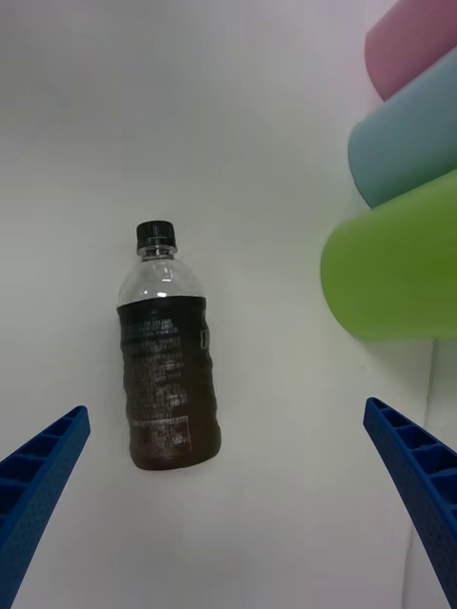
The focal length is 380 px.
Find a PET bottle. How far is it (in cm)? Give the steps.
Location: (168, 382)
Endpoints: (154, 221), (177, 468)
Apparent span = √((177 − 154)² + (468 − 221)²) = 248 px
Physical span ≈ 18.0 cm
Depth = focal length × physical span / apparent span = 380 × 18.0 / 248 = 27.6 cm
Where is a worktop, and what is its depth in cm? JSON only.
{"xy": [268, 171], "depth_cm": 40.3}
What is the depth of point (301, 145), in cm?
43.0
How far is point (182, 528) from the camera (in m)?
0.314
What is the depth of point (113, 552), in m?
0.288
